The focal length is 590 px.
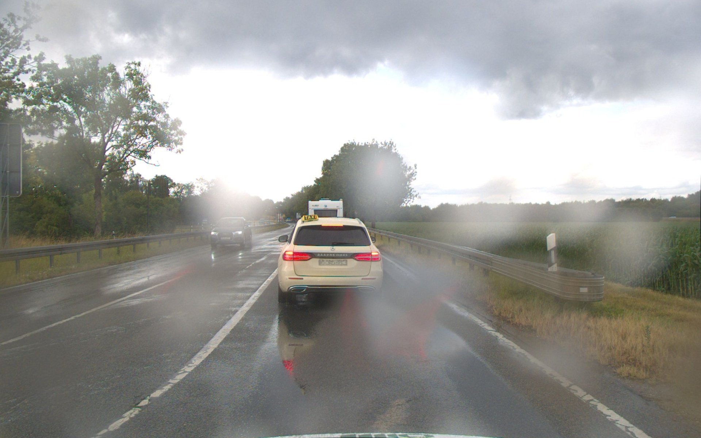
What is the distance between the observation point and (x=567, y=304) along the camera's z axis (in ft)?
29.5

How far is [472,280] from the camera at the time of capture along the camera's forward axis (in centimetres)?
1233

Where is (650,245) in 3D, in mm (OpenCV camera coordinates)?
(9832, 949, 19687)

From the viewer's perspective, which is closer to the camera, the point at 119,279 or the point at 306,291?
the point at 306,291

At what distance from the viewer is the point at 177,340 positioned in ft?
24.1

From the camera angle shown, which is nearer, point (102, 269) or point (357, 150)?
point (102, 269)

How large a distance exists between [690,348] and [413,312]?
4270 mm

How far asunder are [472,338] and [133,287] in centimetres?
876

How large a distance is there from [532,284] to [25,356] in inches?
291

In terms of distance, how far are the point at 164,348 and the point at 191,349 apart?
0.33 metres

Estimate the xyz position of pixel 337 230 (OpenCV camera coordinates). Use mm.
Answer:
(-313, 232, 9591)

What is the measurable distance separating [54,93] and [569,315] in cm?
3136

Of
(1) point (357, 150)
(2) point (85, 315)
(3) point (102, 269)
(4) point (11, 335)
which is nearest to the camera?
(4) point (11, 335)

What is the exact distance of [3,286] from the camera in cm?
1397

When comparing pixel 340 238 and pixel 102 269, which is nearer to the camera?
pixel 340 238

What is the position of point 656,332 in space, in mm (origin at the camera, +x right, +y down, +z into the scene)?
(3476, 1296, 6826)

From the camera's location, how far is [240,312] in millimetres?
9430

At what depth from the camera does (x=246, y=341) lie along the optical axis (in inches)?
285

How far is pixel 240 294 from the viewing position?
11753mm

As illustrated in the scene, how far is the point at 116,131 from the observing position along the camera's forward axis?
3542 cm

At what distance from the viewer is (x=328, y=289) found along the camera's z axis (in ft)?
30.8

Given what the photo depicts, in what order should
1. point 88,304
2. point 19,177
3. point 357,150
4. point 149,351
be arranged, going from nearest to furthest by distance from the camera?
1. point 149,351
2. point 88,304
3. point 19,177
4. point 357,150

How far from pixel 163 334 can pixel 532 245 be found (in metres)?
26.5
